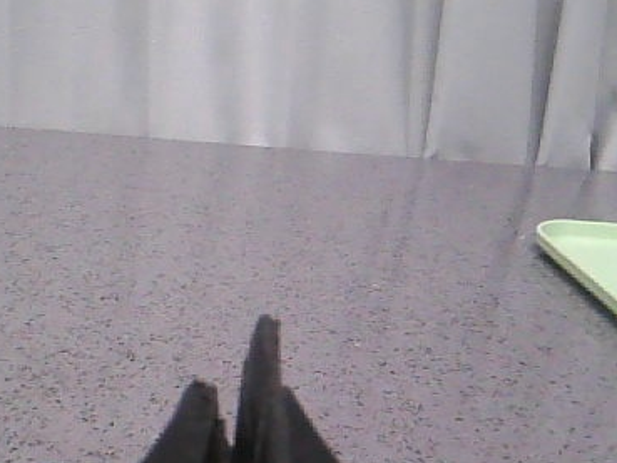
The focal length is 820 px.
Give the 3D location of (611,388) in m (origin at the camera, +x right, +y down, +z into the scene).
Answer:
(0.132, 0.069, 0.371)

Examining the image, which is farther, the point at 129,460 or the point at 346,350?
the point at 346,350

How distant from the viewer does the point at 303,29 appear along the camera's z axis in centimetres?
73.7

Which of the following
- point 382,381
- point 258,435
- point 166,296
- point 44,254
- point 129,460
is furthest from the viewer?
point 44,254

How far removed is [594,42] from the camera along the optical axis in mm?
775

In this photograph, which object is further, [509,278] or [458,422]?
[509,278]

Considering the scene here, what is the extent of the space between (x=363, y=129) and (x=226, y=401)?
49.0 cm

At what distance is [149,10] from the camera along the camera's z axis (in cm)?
71.2

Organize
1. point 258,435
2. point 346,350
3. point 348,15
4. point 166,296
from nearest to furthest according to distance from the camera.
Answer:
point 258,435, point 346,350, point 166,296, point 348,15

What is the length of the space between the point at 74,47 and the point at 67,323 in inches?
16.18

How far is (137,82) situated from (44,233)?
28.7cm

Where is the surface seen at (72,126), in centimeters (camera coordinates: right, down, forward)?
(-21.4, -9.6, 73.7)

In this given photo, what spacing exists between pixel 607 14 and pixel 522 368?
19.75 inches

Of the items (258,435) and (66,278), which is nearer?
(258,435)

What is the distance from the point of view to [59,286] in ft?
1.333

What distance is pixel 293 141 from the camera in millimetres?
769

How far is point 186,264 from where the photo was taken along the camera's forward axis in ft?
1.488

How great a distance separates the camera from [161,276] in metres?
0.434

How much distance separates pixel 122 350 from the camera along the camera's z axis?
0.349 meters

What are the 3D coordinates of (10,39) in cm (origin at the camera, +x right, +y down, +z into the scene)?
(-25.8, -16.7, 70.3)

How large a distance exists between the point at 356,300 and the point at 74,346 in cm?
15.4

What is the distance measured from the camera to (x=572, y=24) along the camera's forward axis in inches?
30.19

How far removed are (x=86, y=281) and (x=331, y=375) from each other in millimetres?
146
